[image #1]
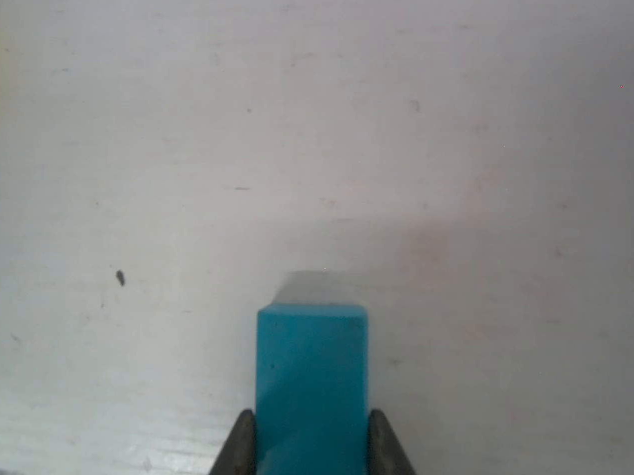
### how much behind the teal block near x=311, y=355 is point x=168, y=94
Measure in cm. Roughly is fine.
I'd say 2 centimetres.

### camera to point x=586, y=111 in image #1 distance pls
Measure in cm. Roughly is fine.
The camera is 10 centimetres from point x=586, y=111 in image #1.

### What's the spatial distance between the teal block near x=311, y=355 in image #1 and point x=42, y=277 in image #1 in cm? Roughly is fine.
Looks like 9 centimetres.

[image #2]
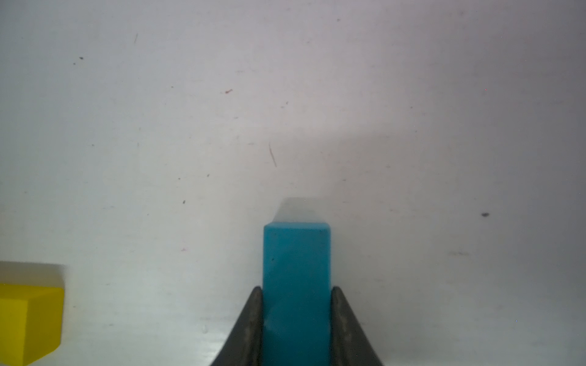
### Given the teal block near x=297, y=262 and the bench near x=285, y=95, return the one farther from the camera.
The bench sits farther back.

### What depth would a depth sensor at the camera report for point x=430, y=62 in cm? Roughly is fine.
About 10 centimetres.

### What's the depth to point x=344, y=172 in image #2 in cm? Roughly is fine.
The camera is 10 centimetres from point x=344, y=172 in image #2.

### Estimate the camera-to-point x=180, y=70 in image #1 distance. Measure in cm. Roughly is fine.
Roughly 11 centimetres from the viewpoint.

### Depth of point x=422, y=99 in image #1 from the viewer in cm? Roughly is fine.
It's about 10 centimetres away.

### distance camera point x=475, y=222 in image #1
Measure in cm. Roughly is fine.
Somewhere near 10 centimetres.

